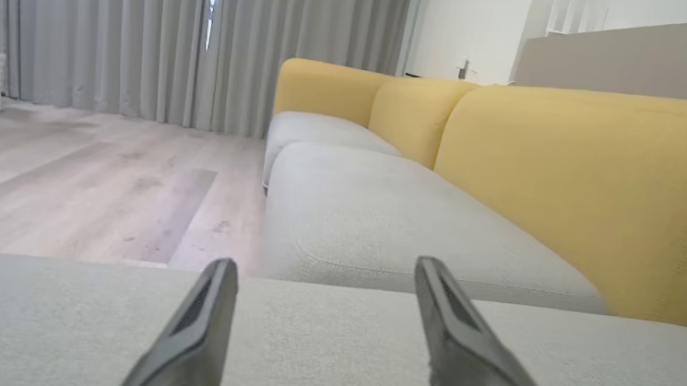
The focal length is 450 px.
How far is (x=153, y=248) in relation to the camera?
1.33 m

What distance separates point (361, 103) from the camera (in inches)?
111.70

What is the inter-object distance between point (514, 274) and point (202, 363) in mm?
712

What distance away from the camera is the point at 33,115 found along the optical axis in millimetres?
2865

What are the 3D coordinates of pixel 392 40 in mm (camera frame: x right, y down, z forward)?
(380, -1190, 3674)

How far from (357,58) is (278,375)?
3571 millimetres

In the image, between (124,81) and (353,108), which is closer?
(353,108)

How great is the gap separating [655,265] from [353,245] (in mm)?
492

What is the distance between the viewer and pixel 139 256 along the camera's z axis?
1.26 meters

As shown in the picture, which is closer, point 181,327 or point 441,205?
point 181,327

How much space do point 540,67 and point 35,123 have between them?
108.64 inches

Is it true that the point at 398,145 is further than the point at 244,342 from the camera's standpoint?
Yes

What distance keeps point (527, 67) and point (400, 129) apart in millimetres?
601

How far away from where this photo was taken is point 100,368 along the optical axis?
0.27m

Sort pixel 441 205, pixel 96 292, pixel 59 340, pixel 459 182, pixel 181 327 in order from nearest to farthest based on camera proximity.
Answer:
pixel 181 327, pixel 59 340, pixel 96 292, pixel 441 205, pixel 459 182

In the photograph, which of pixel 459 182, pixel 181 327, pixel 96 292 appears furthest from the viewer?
pixel 459 182

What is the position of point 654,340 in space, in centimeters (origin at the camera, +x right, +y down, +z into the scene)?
(35.2, 16.7, 50.2)

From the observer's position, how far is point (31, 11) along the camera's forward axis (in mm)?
3248

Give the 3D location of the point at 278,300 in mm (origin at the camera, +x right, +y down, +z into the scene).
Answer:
(-62, 102, 414)

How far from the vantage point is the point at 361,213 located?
2.652 ft

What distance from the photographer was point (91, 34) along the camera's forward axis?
336.1cm

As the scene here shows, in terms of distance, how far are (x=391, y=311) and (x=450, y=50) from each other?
8.002 feet

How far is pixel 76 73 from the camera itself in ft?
11.14
